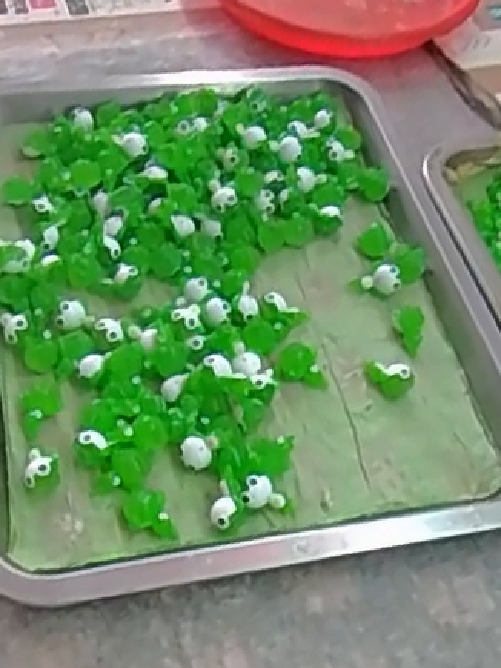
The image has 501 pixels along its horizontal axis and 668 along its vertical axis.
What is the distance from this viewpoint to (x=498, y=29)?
0.638 m

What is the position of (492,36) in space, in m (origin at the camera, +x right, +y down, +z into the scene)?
(0.165, -0.203, 0.634)

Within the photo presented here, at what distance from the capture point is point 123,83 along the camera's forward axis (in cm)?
53.9

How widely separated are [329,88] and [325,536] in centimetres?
29.8

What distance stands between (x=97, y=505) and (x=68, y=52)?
317 mm

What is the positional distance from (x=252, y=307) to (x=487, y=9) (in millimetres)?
327

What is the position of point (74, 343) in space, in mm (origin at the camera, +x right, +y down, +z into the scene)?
(-84, 4, 434)

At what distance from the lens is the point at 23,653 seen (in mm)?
355

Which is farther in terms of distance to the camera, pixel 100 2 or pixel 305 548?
pixel 100 2

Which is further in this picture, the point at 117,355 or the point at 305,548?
the point at 117,355

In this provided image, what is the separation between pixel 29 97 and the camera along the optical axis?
533 mm

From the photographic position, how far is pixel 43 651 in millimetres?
357

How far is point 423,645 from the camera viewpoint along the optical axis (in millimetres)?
379

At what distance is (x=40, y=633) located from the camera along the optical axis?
0.362m

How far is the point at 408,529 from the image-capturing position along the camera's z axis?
0.387 m

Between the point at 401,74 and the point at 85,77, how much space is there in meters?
0.203

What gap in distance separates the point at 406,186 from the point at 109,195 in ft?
0.543

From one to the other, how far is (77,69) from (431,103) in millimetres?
222

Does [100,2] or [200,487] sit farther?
[100,2]

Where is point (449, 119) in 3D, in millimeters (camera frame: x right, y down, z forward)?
(122, -132, 571)

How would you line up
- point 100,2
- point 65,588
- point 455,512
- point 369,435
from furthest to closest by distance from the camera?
point 100,2, point 369,435, point 455,512, point 65,588

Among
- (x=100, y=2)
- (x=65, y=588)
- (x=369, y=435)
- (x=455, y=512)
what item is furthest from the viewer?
(x=100, y=2)

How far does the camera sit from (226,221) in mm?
488
